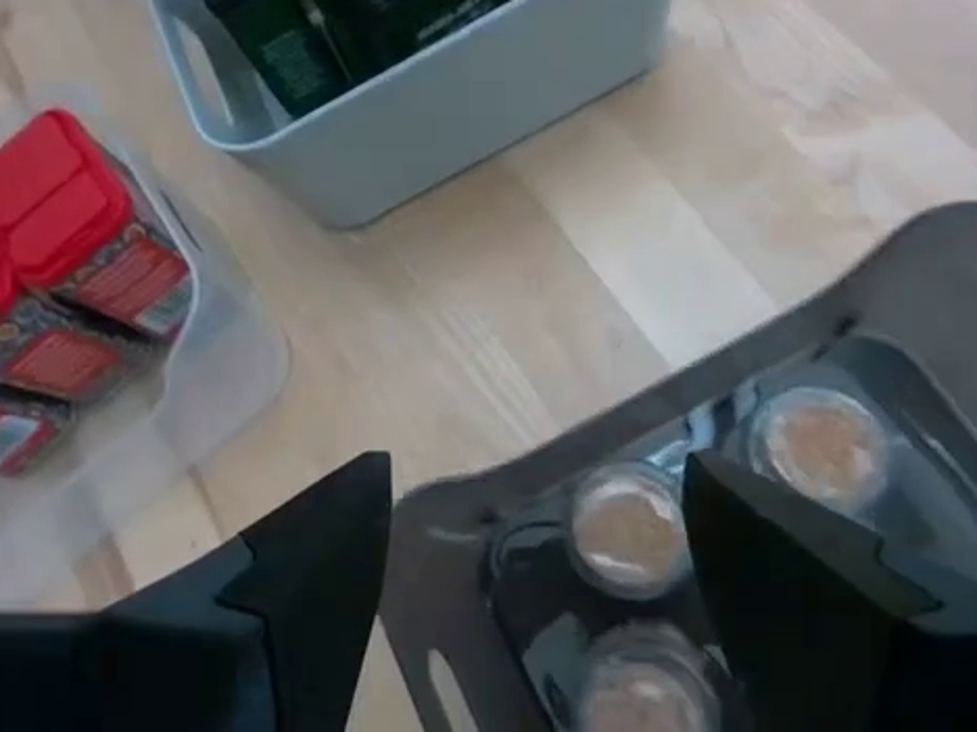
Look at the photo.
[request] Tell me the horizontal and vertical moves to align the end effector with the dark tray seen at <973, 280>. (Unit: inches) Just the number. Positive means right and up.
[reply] +5.8, +0.2
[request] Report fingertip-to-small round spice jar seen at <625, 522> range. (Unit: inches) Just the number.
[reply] 4.2
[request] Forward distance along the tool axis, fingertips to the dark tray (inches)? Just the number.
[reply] 4.4
